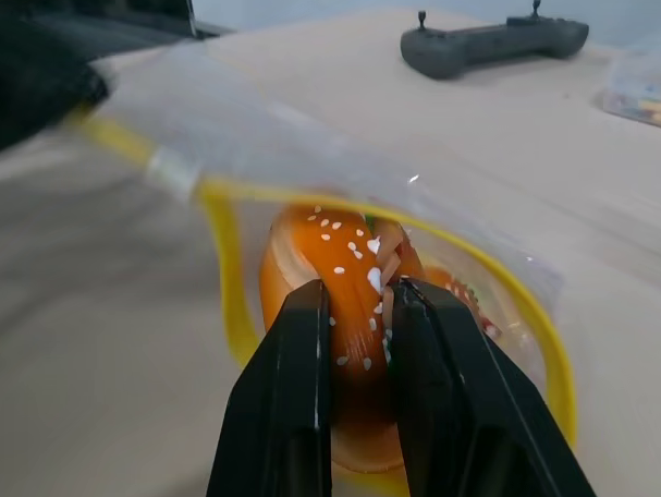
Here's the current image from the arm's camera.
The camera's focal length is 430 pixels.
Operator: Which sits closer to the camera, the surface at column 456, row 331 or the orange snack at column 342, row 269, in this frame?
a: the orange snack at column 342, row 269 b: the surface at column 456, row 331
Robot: b: the surface at column 456, row 331
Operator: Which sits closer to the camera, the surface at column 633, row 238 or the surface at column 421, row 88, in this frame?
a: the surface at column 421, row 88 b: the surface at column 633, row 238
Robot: b: the surface at column 633, row 238
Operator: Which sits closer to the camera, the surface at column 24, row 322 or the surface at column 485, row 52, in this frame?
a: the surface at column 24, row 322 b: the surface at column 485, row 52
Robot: a: the surface at column 24, row 322
